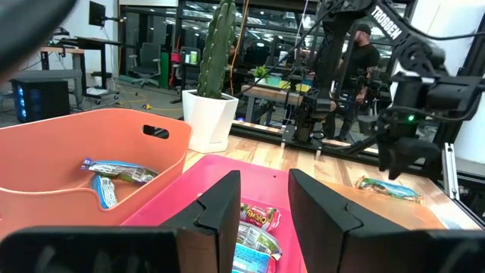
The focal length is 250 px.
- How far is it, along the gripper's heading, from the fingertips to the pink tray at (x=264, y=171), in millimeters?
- 309 mm.
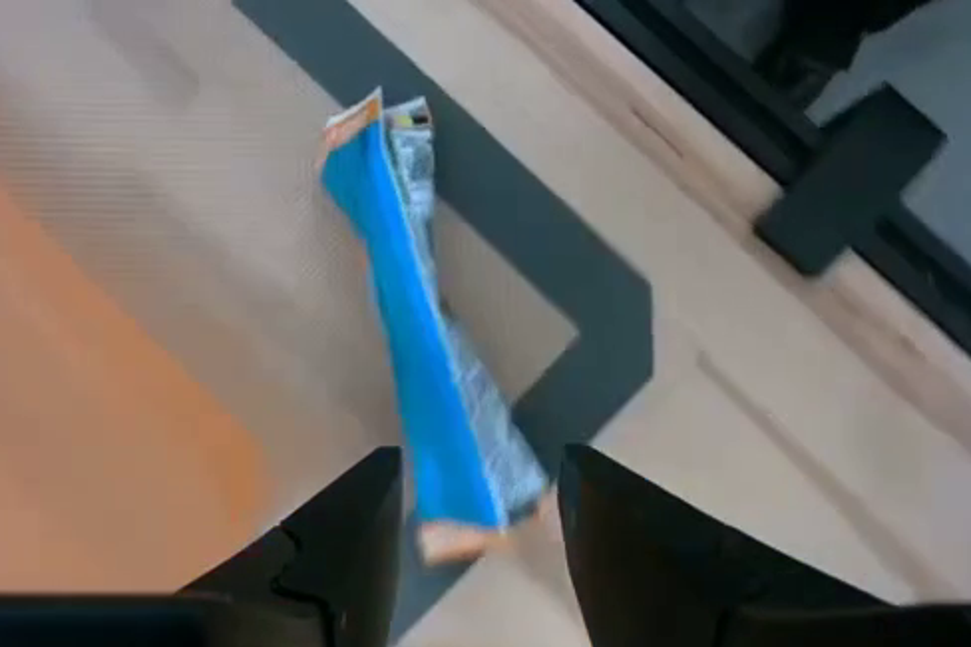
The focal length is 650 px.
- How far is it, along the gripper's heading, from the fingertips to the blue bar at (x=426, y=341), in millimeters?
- 80 mm.
